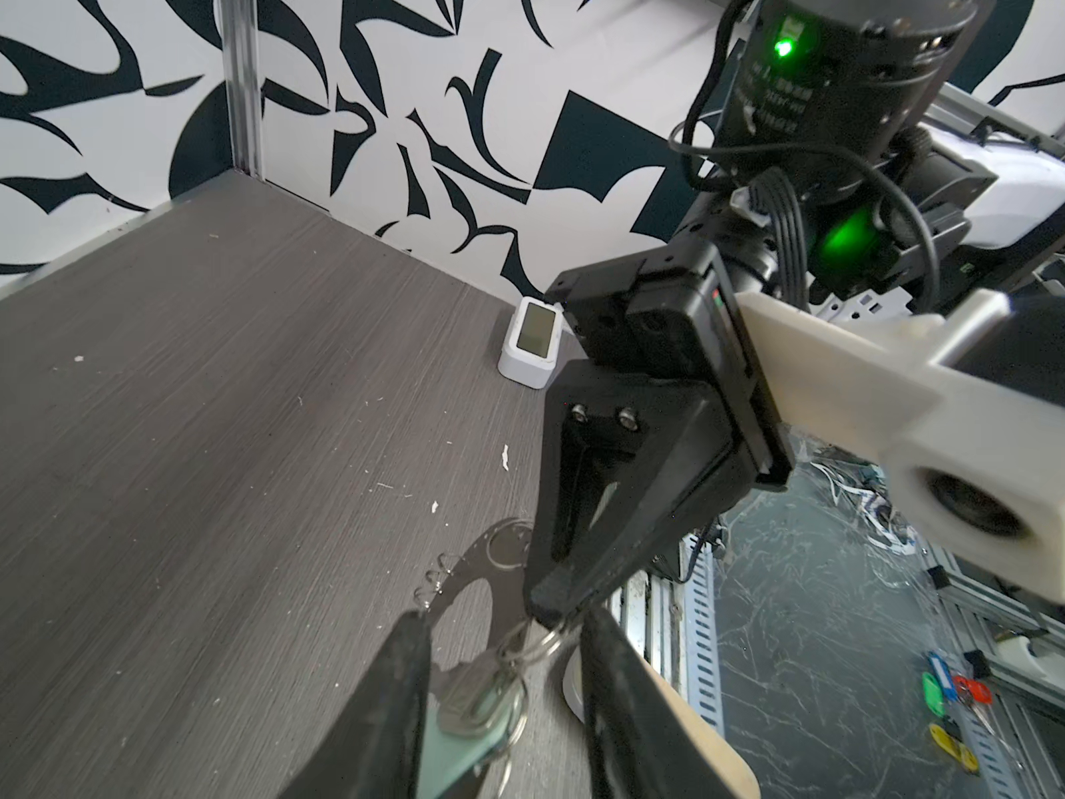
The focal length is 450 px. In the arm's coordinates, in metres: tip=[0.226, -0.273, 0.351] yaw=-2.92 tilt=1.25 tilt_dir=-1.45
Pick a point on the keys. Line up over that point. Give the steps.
Keys: at (473, 694)
Spot straight below the gripper: (458, 685)
Offset right in the image: about 0.004 m
Offset up in the image: about -0.002 m
Image right, in the arm's axes = (cos(yaw), sin(yaw)) = (cos(-2.92), sin(-2.92)) = (-0.976, -0.220)
Image up, in the arm's axes = (-sin(yaw), cos(yaw)) = (0.220, -0.976)
Move = offset right * image right + offset up * image up = 0.004 * (-0.976, -0.220) + (-0.002) * (0.220, -0.976) = (-0.004, 0.001) m
Target = tip + move = (0.226, -0.273) + (-0.004, 0.001) = (0.222, -0.272) m
Distance to move = sqrt((-0.004)^2 + 0.001^2) = 0.004 m
Lined up to begin with (within 0.02 m)? 0.004 < 0.02, so yes
